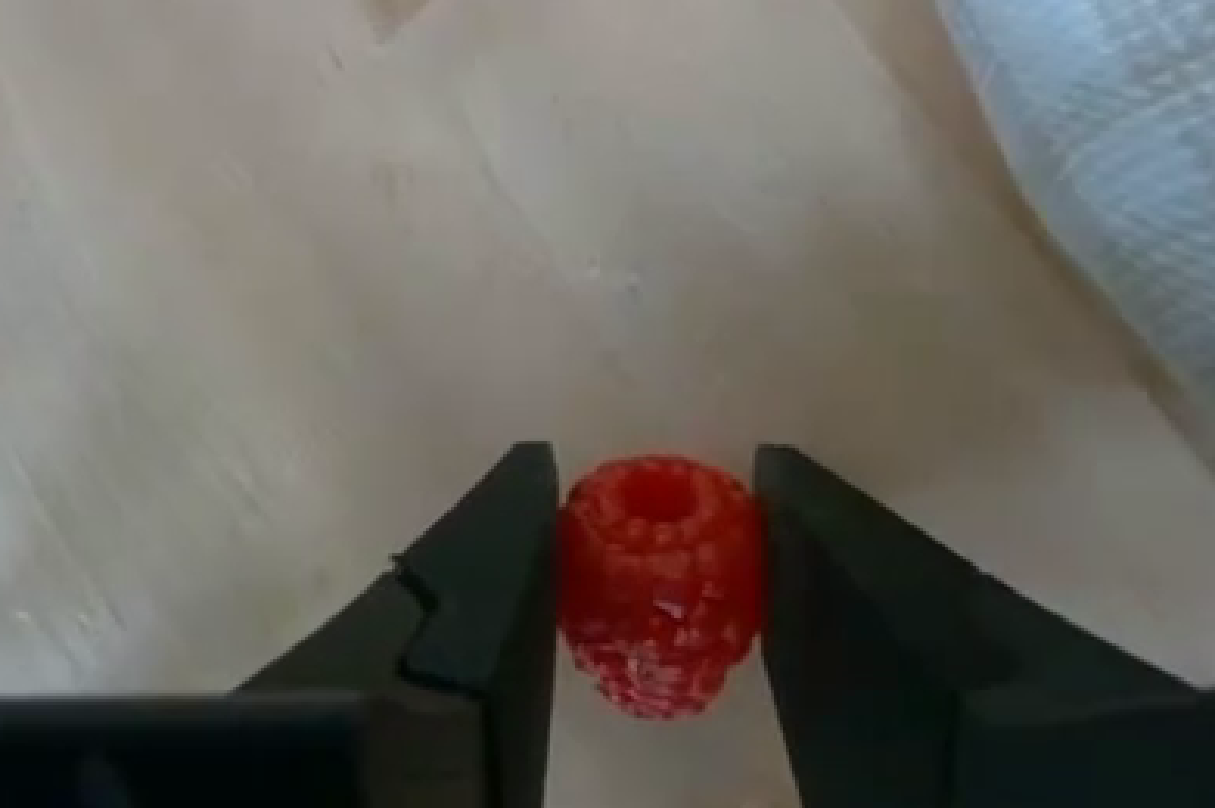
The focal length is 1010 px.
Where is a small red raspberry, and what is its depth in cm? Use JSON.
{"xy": [657, 585], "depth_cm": 9.2}
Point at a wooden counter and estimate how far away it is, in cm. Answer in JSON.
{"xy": [178, 212], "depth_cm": 12.9}
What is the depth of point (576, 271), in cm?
11.7
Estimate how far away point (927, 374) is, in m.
0.107
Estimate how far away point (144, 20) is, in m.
0.131
